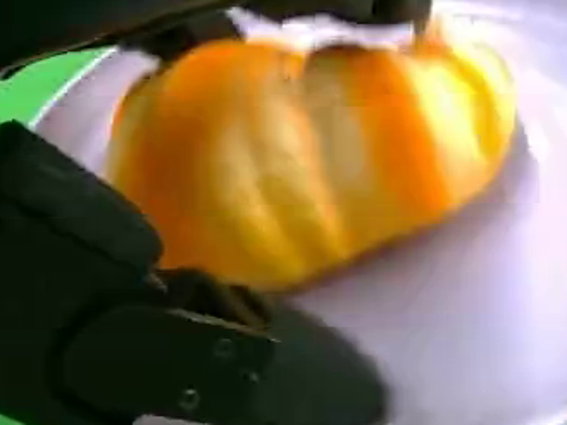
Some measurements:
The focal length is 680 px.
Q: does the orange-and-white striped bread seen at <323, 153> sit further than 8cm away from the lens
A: Yes.
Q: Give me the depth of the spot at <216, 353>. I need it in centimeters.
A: 10.9
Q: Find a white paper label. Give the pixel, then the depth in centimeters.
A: No white paper label in this image.
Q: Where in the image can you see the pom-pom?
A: Not in the image.
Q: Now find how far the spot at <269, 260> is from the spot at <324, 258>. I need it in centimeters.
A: 1.3
